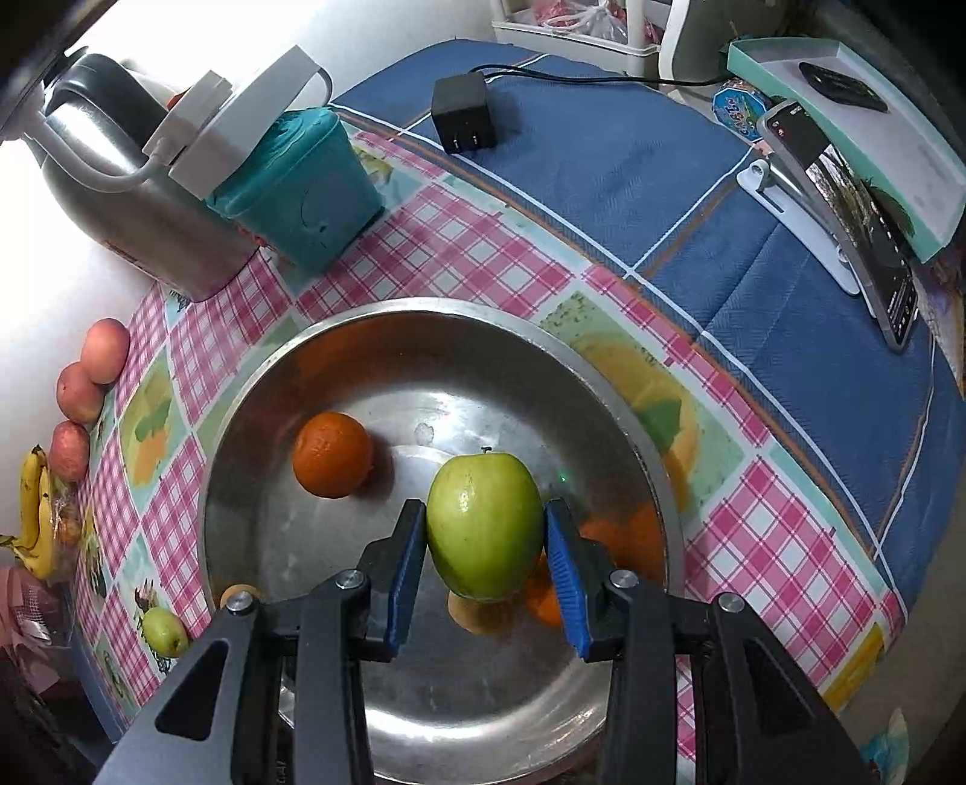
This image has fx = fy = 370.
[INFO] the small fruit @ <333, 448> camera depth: 149 millimetres.
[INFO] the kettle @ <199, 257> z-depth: 207 millimetres.
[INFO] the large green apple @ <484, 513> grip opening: 34 millimetres.
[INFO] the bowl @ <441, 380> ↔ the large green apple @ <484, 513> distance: 88 millimetres.
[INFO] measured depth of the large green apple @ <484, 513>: 100 millimetres.
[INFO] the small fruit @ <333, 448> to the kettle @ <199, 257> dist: 216 millimetres.
